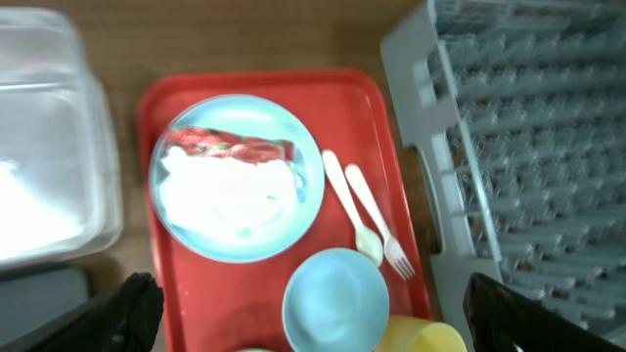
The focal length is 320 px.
Relative to the gripper, the light blue bowl near (335, 301) is on the right.
Seen from the wrist camera, the yellow cup near (414, 335) is offset from the fingertips by 100 mm right.
Ignoring sideways offset, the light blue bowl near (335, 301) is ahead of the fingertips along the gripper's pointing direction by 198 mm.
Looking down the gripper's axis, the fingertips are behind the yellow cup near (414, 335) by 141 mm.
Looking through the wrist camera, the vertical separation between the gripper's forward line and the yellow cup near (414, 335) is 207 mm down.
Per the wrist feed, pointing the jaws at the light blue bowl near (335, 301) needs a move down.
